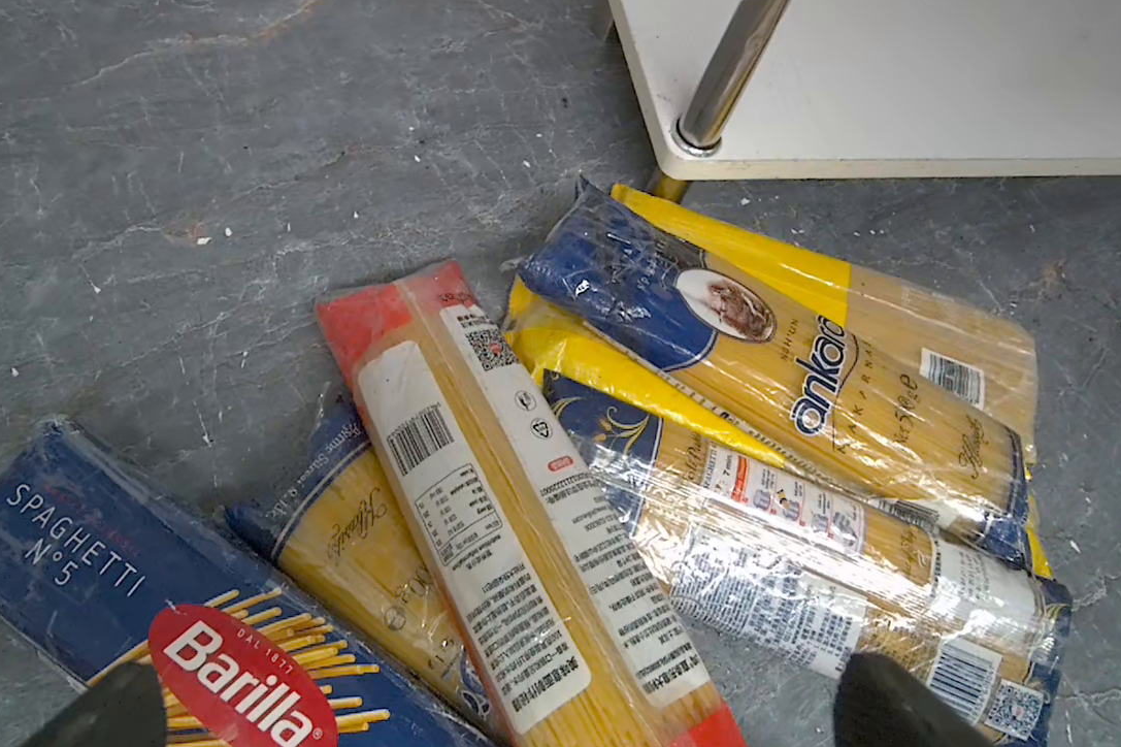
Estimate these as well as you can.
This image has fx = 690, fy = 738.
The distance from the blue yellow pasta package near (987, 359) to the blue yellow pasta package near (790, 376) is 15.1 cm.
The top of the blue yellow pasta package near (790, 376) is 5.7 cm above the floor.
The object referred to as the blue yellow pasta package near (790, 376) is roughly 26.5 cm long.
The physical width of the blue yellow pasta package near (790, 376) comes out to 7.5 cm.
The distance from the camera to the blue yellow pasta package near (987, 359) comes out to 40.5 cm.
